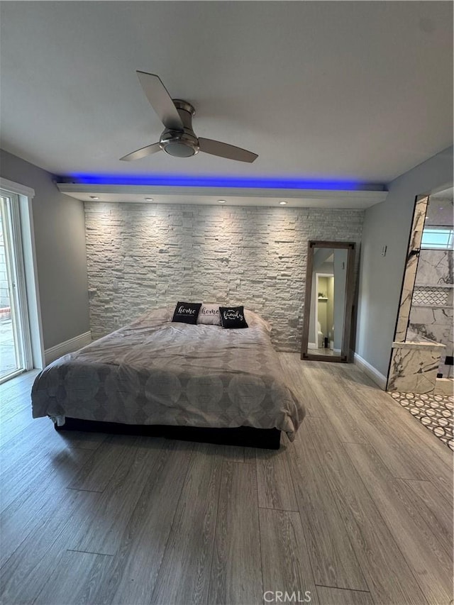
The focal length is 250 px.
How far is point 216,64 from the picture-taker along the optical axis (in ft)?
4.70

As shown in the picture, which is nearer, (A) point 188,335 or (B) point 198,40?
(B) point 198,40

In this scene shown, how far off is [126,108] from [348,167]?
2.39 m

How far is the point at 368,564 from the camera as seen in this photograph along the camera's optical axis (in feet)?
4.02

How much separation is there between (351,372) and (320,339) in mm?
706

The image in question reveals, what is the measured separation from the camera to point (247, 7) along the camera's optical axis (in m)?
1.10

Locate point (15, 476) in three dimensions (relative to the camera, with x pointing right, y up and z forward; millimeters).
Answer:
(-1420, -1170, 1674)

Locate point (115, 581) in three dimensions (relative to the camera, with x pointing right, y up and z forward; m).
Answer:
(-0.50, -1.27, 1.13)

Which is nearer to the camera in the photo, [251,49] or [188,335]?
[251,49]

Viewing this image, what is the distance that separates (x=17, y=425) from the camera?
2191 millimetres

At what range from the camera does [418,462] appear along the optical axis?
189 centimetres

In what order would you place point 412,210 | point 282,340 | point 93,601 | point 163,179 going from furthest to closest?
1. point 282,340
2. point 163,179
3. point 412,210
4. point 93,601

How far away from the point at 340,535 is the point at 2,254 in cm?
406

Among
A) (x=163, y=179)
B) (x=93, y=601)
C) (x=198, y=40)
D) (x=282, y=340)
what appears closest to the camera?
(x=93, y=601)

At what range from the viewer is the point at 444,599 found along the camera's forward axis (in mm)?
1113

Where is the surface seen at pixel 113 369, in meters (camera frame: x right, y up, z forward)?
(-0.92, -0.55, 2.03)

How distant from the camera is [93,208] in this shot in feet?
13.6

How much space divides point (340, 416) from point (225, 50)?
295 centimetres

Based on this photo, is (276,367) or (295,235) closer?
(276,367)

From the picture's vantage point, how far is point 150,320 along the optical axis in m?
3.51

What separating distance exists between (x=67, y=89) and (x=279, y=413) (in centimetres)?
270

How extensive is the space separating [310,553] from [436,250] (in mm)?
4095

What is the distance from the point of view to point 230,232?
4.04m
